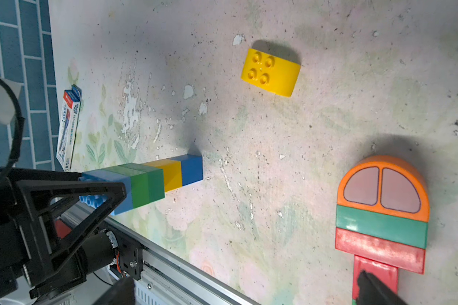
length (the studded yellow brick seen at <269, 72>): 6 centimeters
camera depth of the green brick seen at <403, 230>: 18 centimeters
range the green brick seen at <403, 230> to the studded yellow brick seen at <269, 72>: 17 centimeters
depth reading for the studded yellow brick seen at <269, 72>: 25 centimeters
